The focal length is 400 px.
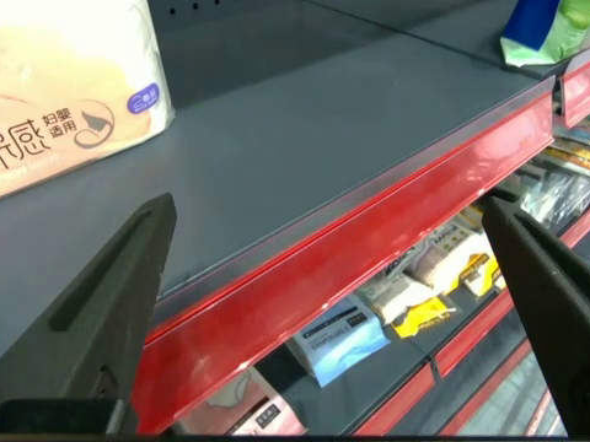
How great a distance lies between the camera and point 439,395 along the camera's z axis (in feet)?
2.692

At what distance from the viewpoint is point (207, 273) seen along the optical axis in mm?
174

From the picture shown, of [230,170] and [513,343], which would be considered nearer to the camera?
[230,170]

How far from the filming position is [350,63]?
1.077ft

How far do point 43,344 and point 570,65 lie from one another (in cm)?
36.0

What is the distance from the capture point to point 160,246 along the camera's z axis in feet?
0.384

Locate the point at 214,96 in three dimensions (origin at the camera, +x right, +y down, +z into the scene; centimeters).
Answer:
(-5.8, -9.0, 29.3)

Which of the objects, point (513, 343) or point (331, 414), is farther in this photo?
point (513, 343)

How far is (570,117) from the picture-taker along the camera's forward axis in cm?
31.0

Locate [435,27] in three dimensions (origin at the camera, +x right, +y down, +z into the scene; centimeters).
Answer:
(13.3, -18.4, 38.2)

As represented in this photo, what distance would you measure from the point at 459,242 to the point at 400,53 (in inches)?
14.80

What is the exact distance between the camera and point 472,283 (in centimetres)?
63.8

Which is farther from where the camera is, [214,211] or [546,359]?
[214,211]

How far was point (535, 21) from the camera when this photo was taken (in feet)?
0.986

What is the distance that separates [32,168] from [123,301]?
0.163 metres

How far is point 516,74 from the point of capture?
1.009 feet

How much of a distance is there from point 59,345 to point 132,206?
0.469 feet

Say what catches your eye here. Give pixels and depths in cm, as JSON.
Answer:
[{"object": "white roll pack", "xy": [20, 111], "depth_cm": 19.4}]
